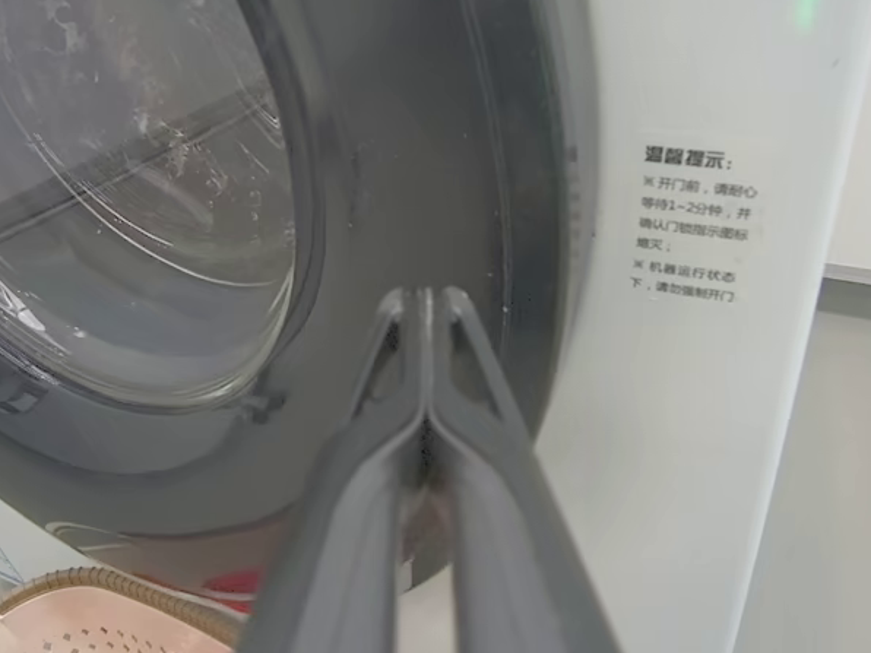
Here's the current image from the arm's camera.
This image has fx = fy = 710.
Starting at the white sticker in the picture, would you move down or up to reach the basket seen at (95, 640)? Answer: Down.
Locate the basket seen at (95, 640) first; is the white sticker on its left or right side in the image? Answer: Right.
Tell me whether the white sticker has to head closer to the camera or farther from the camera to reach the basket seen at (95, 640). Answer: Farther.
